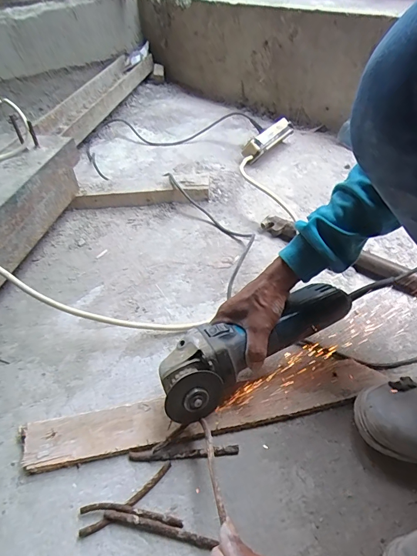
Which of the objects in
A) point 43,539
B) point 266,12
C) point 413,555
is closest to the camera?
point 413,555

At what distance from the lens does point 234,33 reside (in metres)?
1.125

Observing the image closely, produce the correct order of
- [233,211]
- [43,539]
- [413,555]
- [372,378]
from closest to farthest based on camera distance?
[413,555], [43,539], [372,378], [233,211]

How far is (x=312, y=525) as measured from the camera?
0.400 metres

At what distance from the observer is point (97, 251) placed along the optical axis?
0.761 metres

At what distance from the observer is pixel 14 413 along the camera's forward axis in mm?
516

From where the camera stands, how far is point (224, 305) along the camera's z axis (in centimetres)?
49.8

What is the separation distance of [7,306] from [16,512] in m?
0.340

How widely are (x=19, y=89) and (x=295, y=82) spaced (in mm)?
913

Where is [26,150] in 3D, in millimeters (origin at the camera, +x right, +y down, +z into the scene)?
(-357, -250, 757)

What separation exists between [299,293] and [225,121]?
746 mm

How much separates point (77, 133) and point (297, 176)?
1.960 feet

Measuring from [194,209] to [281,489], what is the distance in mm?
577

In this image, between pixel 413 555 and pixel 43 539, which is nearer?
pixel 413 555

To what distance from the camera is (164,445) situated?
1.507 feet

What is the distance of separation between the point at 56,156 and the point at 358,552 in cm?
77.7

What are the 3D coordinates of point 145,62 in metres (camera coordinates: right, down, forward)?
(-0.232, -0.797, 1.426)

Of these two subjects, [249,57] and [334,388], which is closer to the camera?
[334,388]

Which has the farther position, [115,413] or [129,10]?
[129,10]

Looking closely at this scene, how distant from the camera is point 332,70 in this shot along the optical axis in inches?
37.78

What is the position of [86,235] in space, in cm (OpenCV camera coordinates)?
(-25.3, -8.7, 79.9)

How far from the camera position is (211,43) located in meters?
1.279

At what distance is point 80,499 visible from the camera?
1.433 feet
